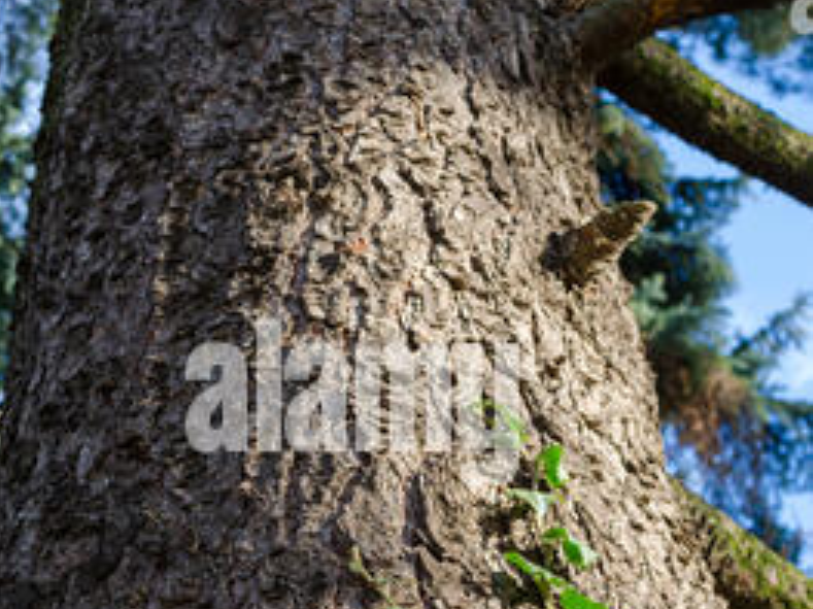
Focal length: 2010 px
Question: Estimate depth: the knot on trunk @ column 601, row 239. (in cm) No need to be exact. Answer in a sentence.
Answer: From the viewpoint of this photo, the knot on trunk @ column 601, row 239 is 199 centimeters away.

Question: Depth estimate for pixel column 335, row 338, please. (in cm) No need to be exact. Tell me briefly.
Answer: Pixel column 335, row 338 sits 179 centimeters from the camera.

Question: What's the spatial distance between the knot on trunk @ column 601, row 239 and pixel column 190, row 301 in cm? No need to be exact. Answer in a sentence.
Answer: The distance from the knot on trunk @ column 601, row 239 to pixel column 190, row 301 is 42 centimeters.

Question: Pixel column 443, row 406 — depth in cm? No need to be exact. Answer in a sentence.
Answer: The estimated depth of pixel column 443, row 406 from the camera is 179 centimeters.

Question: How far away does pixel column 78, row 279 sit from the point where this was shot in cm? No need to be exact. Answer in a sentence.
Answer: The range from the camera to pixel column 78, row 279 is 196 centimeters.

Question: Looking at this photo, what's the depth of pixel column 190, row 301 in cm? No need to be exact. Answer in a sentence.
Answer: In this image, the depth of pixel column 190, row 301 is roughly 185 centimeters.

Question: How far is it from pixel column 78, row 279 over to pixel column 335, row 338 in cm? No need to be exact. Answer in a sentence.
Answer: Measured in 3D, the distance from pixel column 78, row 279 to pixel column 335, row 338 is 31 centimeters.

